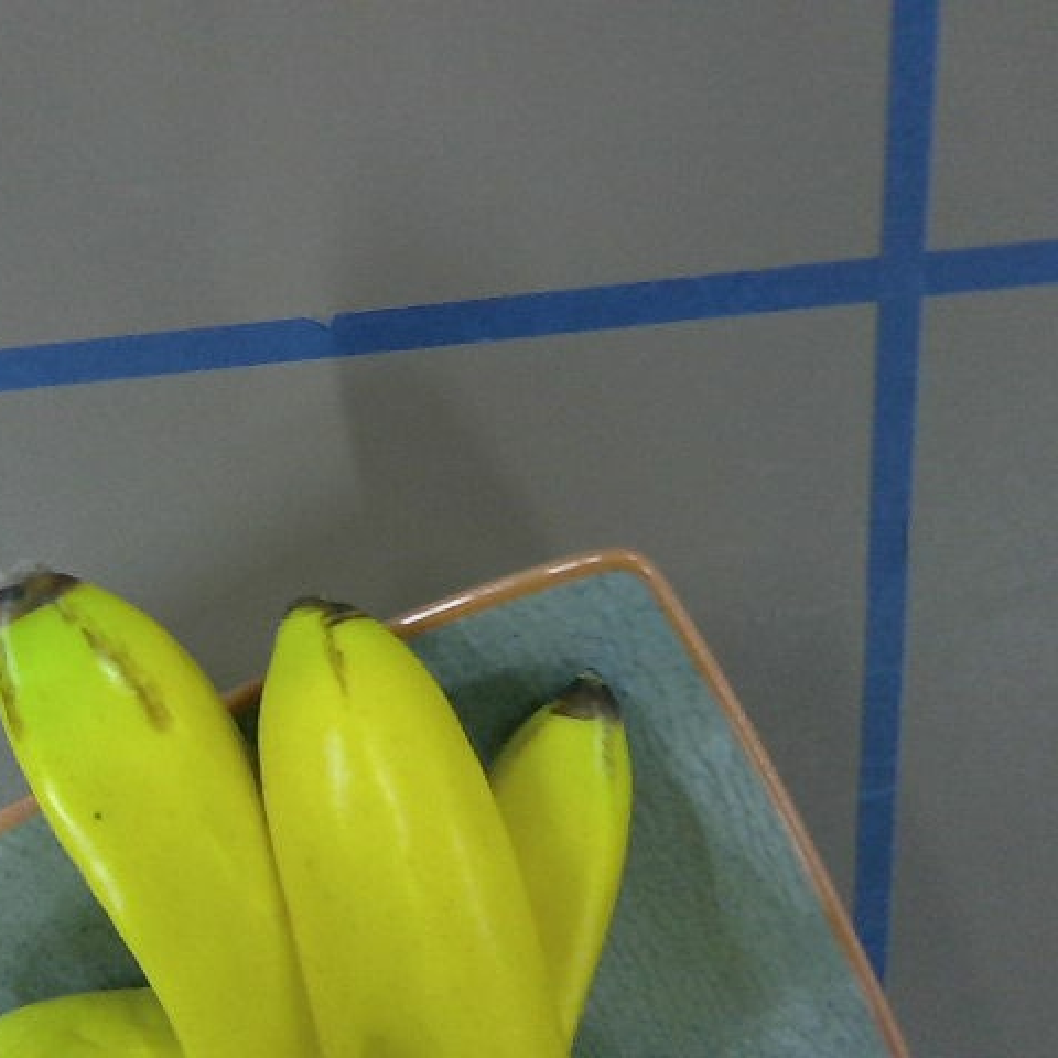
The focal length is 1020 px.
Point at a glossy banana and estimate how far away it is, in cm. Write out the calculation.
Location: (128, 748)
Edge pixels: (78, 863), (251, 772)
Size in pixels = √((251 − 78)² + (863 − 772)²) = 195 px
True size ≈ 3.4 cm
Distance from the camera = focal length × true size ÷ size in pixels = 1020 × 3.4 ÷ 195 = 17.8 cm
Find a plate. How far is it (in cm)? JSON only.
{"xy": [730, 957], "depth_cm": 24.5}
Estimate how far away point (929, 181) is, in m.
0.232
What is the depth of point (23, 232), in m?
0.242
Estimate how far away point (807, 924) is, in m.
0.230
